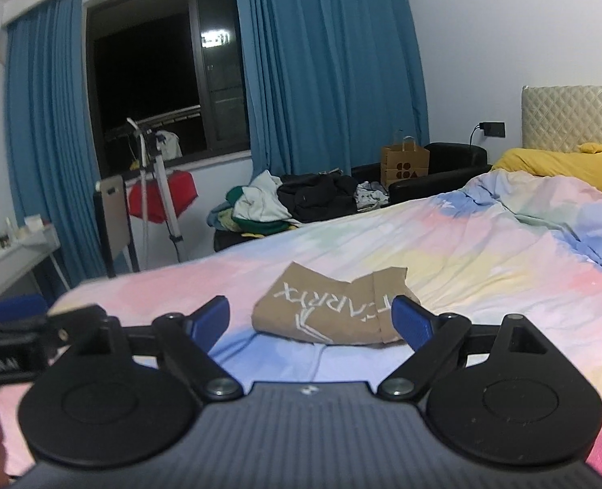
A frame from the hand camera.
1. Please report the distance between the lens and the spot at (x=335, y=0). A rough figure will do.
The spot at (x=335, y=0) has a depth from the camera of 1.5 meters.
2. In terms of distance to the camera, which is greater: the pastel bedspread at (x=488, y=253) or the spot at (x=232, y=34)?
Between the pastel bedspread at (x=488, y=253) and the spot at (x=232, y=34), the greater distance from the camera belongs to the spot at (x=232, y=34).
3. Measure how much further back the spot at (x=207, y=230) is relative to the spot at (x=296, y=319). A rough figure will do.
Relative to the spot at (x=296, y=319), the spot at (x=207, y=230) is further back by 1.4 meters.
